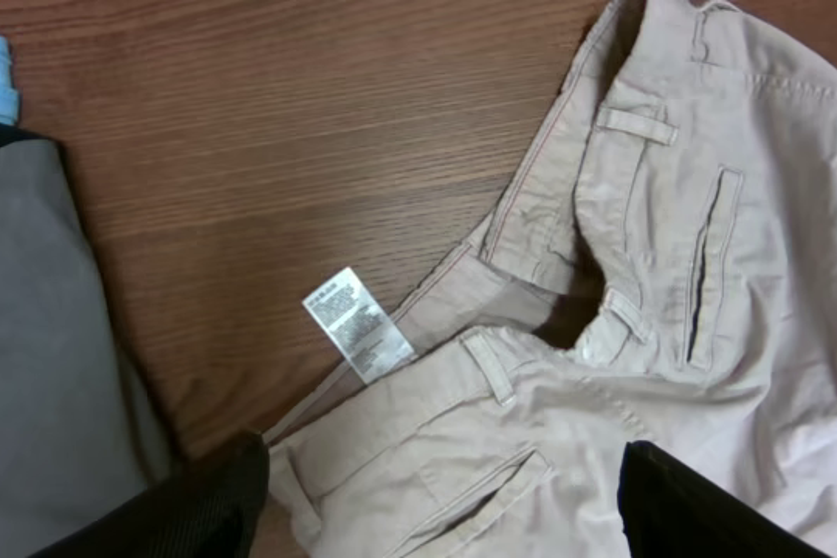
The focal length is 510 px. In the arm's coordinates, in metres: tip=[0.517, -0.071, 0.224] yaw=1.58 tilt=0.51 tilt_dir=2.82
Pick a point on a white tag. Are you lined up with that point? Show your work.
White tag: at (354, 320)
Going straight down, the gripper lands at: (381, 343)
Offset right in the image ~ -0.017 m
Offset up in the image ~ 0.015 m
Image right, in the arm's axes = (cos(yaw), sin(yaw)) = (cos(1.58), sin(1.58)) = (-0.009, 1.000)
Image up, in the arm's axes = (-sin(yaw), cos(yaw)) = (-1.000, -0.009)
Move = offset right * image right + offset up * image up = -0.017 * (-0.009, 1.000) + 0.015 * (-1.000, -0.009) = (-0.015, -0.017) m
Goal = tip + move = (0.517, -0.071) + (-0.015, -0.017) = (0.502, -0.088) m
Distance to move = sqrt((-0.015)**2 + (-0.017)**2) = 0.023 m
Lined up (within 0.02 m)? 0.023 >= 0.02, so no
